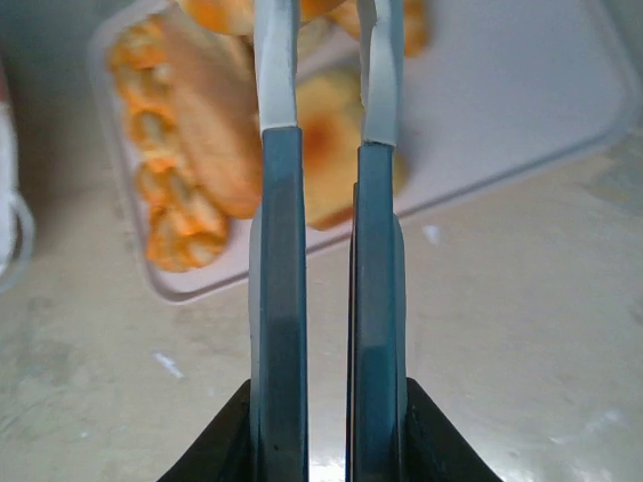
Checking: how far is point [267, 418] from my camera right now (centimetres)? Point [267, 418] is at a depth of 7.0 centimetres.
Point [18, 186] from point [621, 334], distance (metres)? The distance of point [18, 186] from point [621, 334] is about 0.529 metres.
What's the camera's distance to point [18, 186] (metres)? From the lens, point [18, 186] is about 0.442 metres away.
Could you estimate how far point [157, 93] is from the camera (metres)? The distance from the camera to point [157, 93] is 0.367 metres.
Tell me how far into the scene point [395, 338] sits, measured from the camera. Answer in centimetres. In this image, the depth of point [395, 338] is roughly 7.5 centimetres.
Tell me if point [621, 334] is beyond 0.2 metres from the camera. Yes
